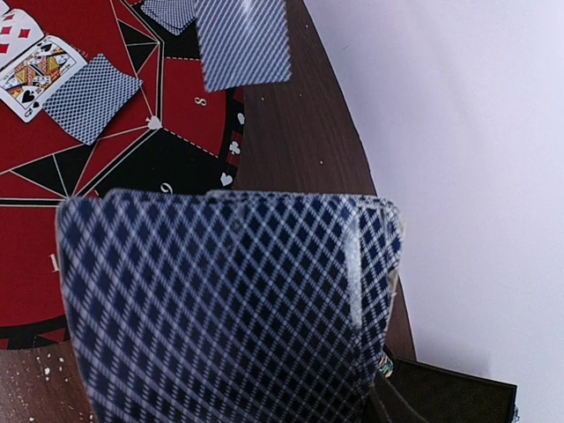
Prompt: Any idea how far the point at (x=333, y=276) is from the point at (x=55, y=146) (millimeters)? Spell it out.
Response: Two hundred forty-five millimetres.

Prompt: Give the depth of the point at (x=260, y=134) relative to the camera. [millimeters] Spell it out.
Response: Three hundred fifty-six millimetres.

Prompt: Which of the point at (x=333, y=276) or the point at (x=55, y=146) is the shorter distance from the camera?
Response: The point at (x=333, y=276).

Prompt: Tell me if the point at (x=516, y=161) is nearer to the camera than 200 millimetres.
Response: No.

Prompt: What distance separates the point at (x=458, y=92) from the camera (millimeters)? Spell it out.
Response: Three hundred ninety-six millimetres.

Prompt: Not the pixel distance, the real one: how far is the point at (x=428, y=404) from the point at (x=281, y=114) (millimeters)? Spell it out.
Response: Four hundred fifty-four millimetres.

